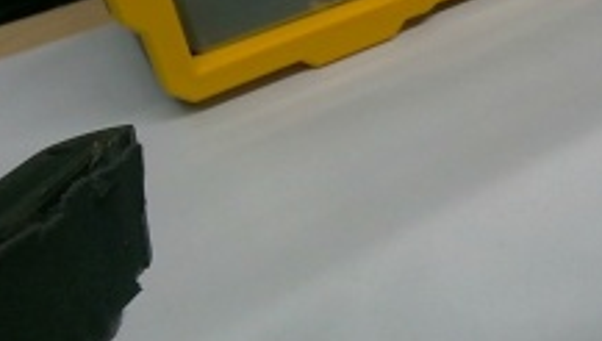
### Who is nearer to the camera, the spot at (387, 81) or the spot at (215, 223)? Answer in JSON.
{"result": "spot at (215, 223)"}

### I want to know how far the spot at (184, 84) is from the camera. Measure in inches. A rough figure will do. Answer in JSON.
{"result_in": 12}

### How far away does the spot at (392, 195) sit from the point where this was shot? Measure in inches. A rough figure will do. Answer in JSON.
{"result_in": 10}

### How far away does the spot at (592, 137) sit from the point where this was shot? Measure in inches. A rough figure will do. Answer in JSON.
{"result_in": 10}

### For this image, determine the depth of the spot at (589, 311). Measure in inches. A rough figure will do. Answer in JSON.
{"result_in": 8}

### Give me the depth of the spot at (165, 322). Measure in inches. A rough figure will do. Answer in JSON.
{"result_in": 9}

### How distant is the spot at (589, 311) from the spot at (184, 84)? Measure in inches. A rough figure will do. Answer in JSON.
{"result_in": 8}

